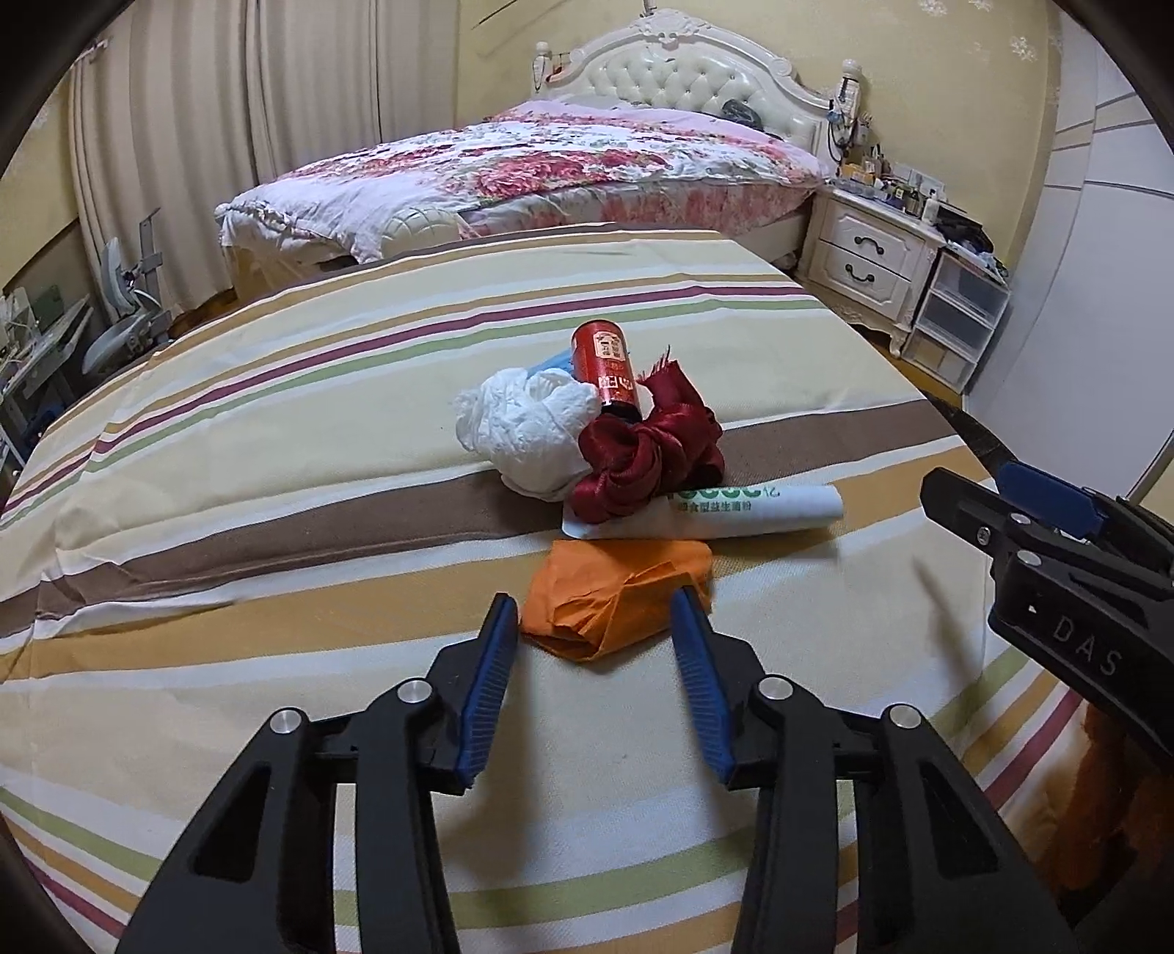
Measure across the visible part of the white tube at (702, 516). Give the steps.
Real size ~ 1.5 cm
Edge pixels: (700, 491), (705, 540)
Apparent size = sqrt((705 - 700)**2 + (540 - 491)**2) = 49 px
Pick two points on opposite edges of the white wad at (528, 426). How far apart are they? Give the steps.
Real size ~ 3.8 cm
Edge pixels: (494, 466), (573, 377)
Apparent size = sqrt((573 - 494)**2 + (466 - 377)**2) = 119 px
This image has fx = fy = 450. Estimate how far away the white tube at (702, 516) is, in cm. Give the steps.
Depth = focal length * real size / apparent size = 450 * 1.5 / 49 = 13.8 cm
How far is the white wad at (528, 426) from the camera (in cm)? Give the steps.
Depth = focal length * real size / apparent size = 450 * 3.8 / 119 = 14.4 cm
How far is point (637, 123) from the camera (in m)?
1.357
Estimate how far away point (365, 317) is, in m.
0.242
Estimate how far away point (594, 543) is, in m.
0.131
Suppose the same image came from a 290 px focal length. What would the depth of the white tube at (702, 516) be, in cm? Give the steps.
Depth = focal length * real size / apparent size = 290 * 1.5 / 49 = 8.9 cm
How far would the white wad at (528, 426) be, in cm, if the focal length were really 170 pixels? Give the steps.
Depth = focal length * real size / apparent size = 170 * 3.8 / 119 = 5.4 cm
